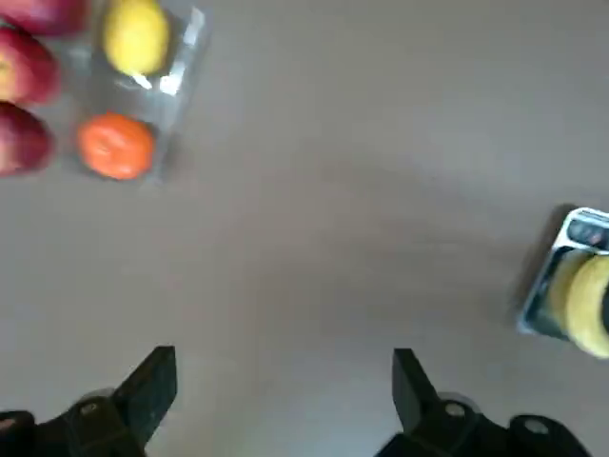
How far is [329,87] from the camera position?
495mm

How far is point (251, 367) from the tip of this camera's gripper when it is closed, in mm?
484

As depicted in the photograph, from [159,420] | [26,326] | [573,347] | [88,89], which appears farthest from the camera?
[573,347]

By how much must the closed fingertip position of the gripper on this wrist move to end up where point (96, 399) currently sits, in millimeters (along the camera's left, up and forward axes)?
(49, 6, -57)

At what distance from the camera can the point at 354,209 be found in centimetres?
54.1

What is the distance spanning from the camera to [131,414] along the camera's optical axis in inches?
4.23

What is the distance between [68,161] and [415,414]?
557mm

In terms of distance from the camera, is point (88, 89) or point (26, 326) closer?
point (88, 89)

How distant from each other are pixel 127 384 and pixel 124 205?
0.472 meters

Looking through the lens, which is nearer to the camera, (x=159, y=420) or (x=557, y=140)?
(x=159, y=420)

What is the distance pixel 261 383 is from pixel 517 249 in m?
0.460

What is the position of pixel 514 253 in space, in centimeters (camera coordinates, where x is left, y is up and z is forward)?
(-32.1, -3.1, 56.7)

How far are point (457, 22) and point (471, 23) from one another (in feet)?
0.063

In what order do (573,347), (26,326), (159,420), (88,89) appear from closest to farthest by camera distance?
(159,420), (88,89), (26,326), (573,347)

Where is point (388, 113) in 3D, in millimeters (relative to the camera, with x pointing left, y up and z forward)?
(-114, 165, 507)

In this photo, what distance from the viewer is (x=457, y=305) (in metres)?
0.586

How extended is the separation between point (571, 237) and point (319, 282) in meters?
0.381

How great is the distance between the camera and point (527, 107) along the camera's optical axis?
20.08 inches

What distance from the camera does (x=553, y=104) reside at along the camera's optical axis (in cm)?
51.0

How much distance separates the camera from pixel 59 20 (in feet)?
1.199

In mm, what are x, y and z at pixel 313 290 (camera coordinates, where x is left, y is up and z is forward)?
(-11, -88, 571)

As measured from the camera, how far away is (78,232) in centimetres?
53.5

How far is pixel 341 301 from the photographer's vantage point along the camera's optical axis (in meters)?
0.577

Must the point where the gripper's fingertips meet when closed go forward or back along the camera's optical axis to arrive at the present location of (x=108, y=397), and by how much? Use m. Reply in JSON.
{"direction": "back", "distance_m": 0.054}

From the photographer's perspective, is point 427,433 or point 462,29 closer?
point 427,433

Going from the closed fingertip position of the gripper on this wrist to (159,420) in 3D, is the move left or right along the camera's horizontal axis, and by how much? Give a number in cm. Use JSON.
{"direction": "left", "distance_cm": 4.2}

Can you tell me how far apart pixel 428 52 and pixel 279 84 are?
8.00 inches
